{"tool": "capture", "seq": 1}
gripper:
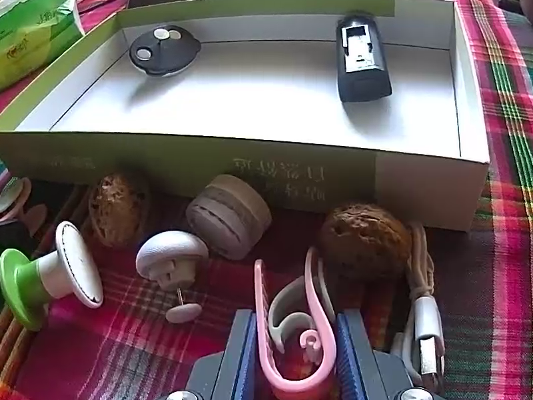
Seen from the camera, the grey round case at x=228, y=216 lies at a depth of 135 millimetres.
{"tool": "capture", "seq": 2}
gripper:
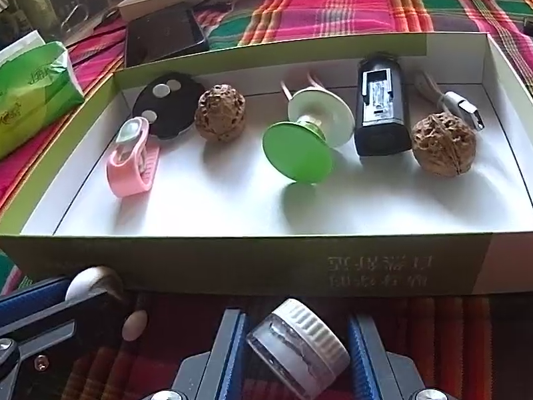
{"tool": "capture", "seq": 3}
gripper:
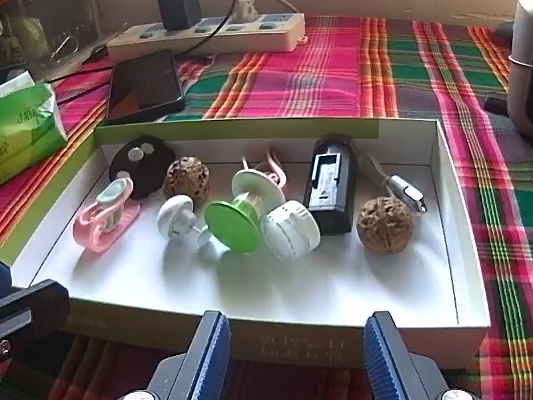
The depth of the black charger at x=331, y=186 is 220 millimetres.
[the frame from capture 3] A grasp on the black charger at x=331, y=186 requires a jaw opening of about 26 millimetres.
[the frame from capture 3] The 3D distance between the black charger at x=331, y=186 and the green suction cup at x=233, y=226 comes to 57 millimetres.
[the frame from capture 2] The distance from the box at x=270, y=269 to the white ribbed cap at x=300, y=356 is 38 millimetres.
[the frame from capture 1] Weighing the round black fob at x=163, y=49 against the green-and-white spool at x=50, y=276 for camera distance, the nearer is the green-and-white spool.
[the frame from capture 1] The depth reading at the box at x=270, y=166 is 145 millimetres.
